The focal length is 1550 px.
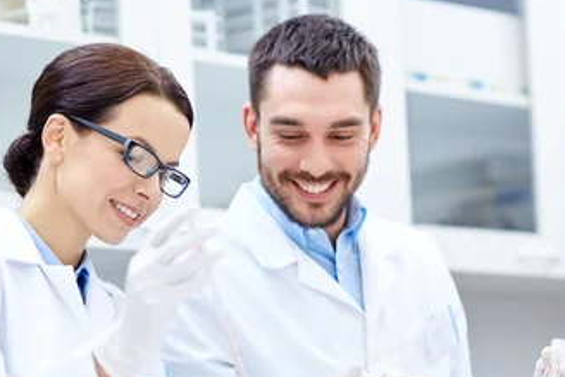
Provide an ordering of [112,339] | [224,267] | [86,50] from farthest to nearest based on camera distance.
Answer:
[224,267] > [86,50] > [112,339]

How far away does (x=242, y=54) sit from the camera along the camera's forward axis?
2893mm

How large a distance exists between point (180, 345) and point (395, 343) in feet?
1.19

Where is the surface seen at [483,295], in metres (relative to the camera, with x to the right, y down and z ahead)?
(0.46, 0.25, 3.59)

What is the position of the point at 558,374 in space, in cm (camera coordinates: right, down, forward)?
(40, 27, 223)

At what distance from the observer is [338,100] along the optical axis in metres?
2.45

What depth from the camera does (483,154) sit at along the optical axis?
321 cm

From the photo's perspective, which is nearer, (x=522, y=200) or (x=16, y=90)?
(x=16, y=90)

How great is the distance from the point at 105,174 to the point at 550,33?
5.41 ft

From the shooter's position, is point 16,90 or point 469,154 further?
point 469,154

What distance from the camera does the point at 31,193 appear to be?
200cm

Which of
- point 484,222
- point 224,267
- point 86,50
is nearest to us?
point 86,50

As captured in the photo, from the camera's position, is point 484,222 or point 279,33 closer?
point 279,33

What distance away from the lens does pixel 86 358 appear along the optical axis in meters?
1.64

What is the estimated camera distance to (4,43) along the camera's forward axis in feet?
8.58

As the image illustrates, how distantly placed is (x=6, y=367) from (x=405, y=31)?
152cm

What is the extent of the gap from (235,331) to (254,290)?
8 centimetres

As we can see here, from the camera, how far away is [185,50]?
9.11ft

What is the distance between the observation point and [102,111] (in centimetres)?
194

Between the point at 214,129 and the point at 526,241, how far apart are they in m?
0.76

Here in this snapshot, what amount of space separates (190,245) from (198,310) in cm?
72

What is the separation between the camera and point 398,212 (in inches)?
118

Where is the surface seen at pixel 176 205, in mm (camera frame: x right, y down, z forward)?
(-186, 30, 2712)
